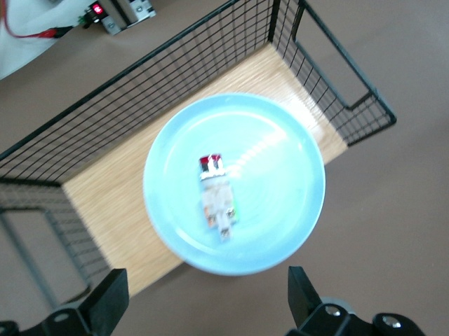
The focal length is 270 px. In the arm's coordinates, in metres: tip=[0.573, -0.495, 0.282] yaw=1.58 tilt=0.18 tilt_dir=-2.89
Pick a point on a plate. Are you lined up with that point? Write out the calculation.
Plate: pixel (270, 154)
Spot straight below the gripper: (222, 240)
Offset right in the image ≈ 0.054 m
Offset up in the image ≈ 0.091 m
Image right, in the arm's axes = (cos(yaw), sin(yaw)) = (cos(1.58), sin(1.58)) = (-0.009, 1.000)
Image up, in the arm's axes = (-sin(yaw), cos(yaw)) = (-1.000, -0.009)
Move = offset right · image right + offset up · image up = 0.054 · (-0.009, 1.000) + 0.091 · (-1.000, -0.009) = (-0.091, 0.053) m
Target = tip + move = (0.573, -0.495) + (-0.091, 0.053) = (0.482, -0.442) m
Distance to move = √((-0.091)² + 0.053²) = 0.105 m
Lined up (within 0.02 m)? 0.105 ≥ 0.02, so no
